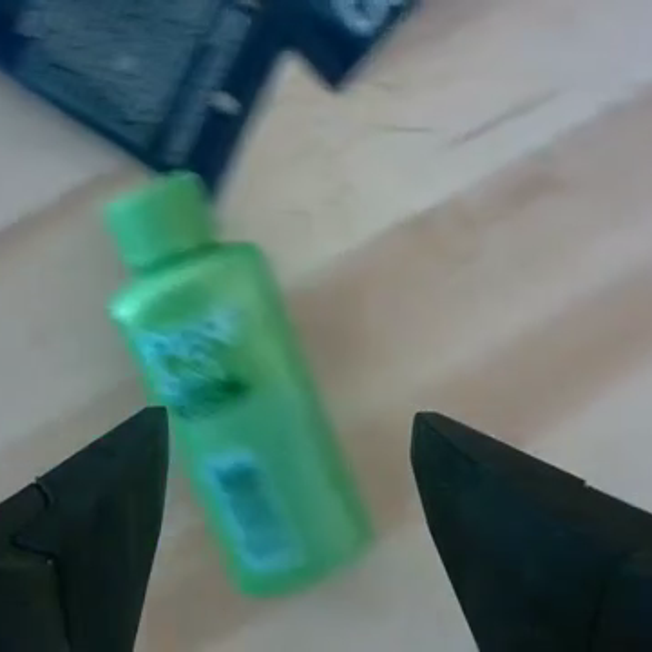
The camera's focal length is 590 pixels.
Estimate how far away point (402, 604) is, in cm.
17.5
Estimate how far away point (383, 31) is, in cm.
13.8
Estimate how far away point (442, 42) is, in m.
0.150
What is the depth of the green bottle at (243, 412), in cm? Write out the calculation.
True span ≈ 9.7 cm
Edge pixels: (144, 185), (316, 580)
Span in pixels = sqrt((316 - 144)^2 + (580 - 185)^2) = 431 px
Distance from the camera = focal length * true span / span in pixels = 590 * 9.7 / 431 = 13.3 cm
